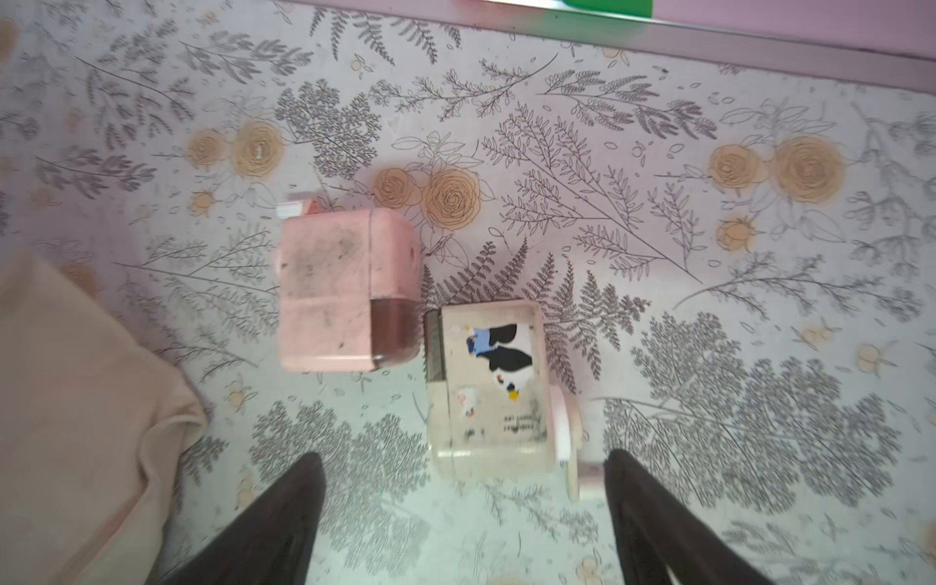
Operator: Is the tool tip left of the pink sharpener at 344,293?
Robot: No
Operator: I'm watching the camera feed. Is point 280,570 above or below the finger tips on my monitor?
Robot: Below
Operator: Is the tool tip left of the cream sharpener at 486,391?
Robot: Yes
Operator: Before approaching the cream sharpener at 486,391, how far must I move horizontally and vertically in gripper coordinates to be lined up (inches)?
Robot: Right by 0.4 inches, then down by 1.0 inches
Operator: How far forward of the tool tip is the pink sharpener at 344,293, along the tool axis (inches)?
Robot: Approx. 3.2 inches
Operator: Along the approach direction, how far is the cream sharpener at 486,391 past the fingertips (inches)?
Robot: Approx. 2.3 inches
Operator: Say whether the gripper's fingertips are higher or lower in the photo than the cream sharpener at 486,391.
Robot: Lower
